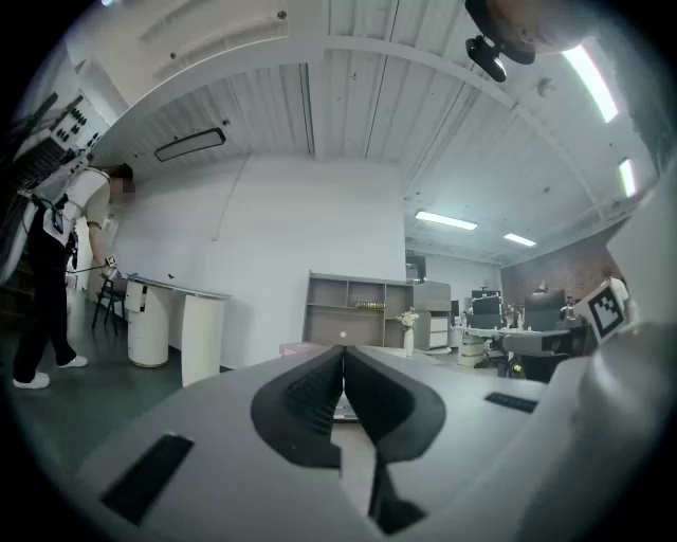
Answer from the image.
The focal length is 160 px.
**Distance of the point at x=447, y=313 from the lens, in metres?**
Close to 1.521 m.

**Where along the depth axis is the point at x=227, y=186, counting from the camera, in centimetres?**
I'd say 158.9 cm.

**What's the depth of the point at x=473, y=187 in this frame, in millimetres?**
It's 1922 mm away.

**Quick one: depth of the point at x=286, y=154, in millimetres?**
I'd estimate 1741 mm.

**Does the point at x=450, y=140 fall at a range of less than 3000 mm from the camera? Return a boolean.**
true

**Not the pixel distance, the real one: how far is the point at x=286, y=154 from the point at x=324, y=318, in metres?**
I'd say 2.036 m.

